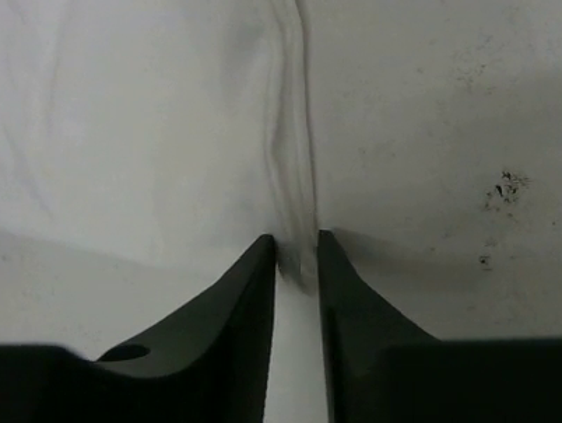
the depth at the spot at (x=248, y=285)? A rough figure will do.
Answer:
0.11 metres
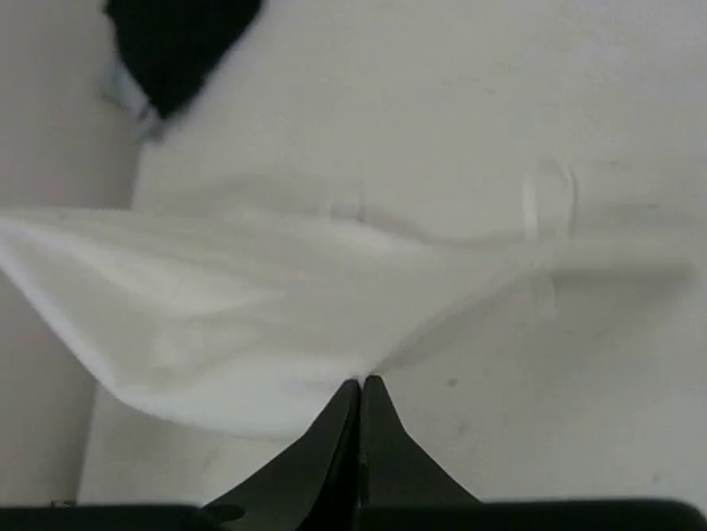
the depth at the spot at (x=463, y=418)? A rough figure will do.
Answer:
0.34 metres
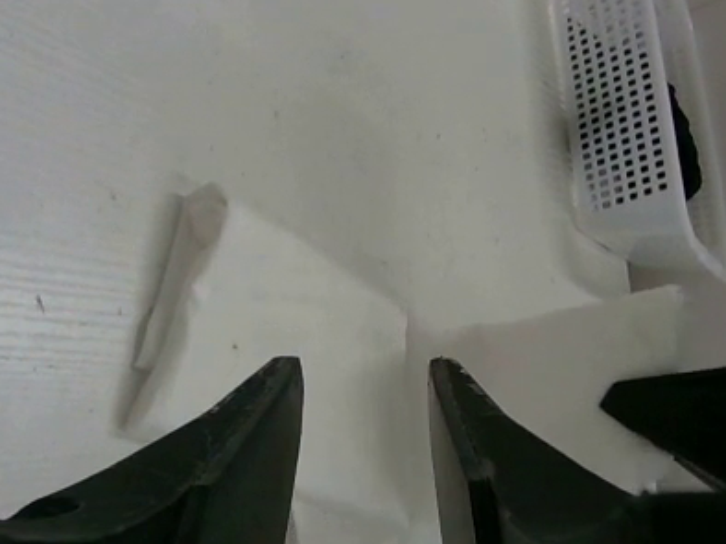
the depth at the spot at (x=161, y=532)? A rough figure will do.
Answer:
0.07 metres
